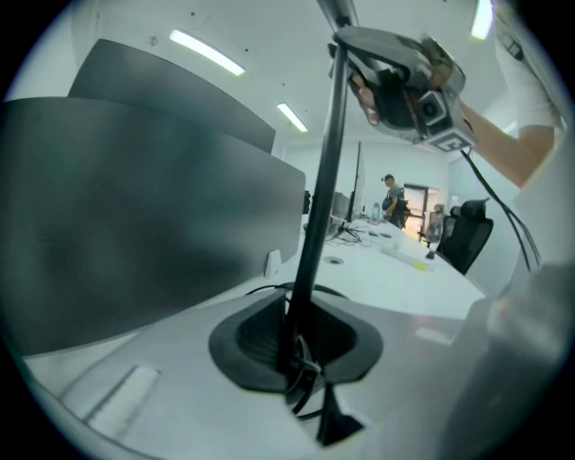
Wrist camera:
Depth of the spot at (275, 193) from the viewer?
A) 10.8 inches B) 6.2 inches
A)
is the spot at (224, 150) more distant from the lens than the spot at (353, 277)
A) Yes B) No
B)
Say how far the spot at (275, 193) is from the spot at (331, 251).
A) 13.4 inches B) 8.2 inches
A)
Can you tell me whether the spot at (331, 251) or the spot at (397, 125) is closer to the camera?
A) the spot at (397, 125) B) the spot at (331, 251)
A)
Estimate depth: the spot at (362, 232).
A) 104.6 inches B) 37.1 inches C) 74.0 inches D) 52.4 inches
B)
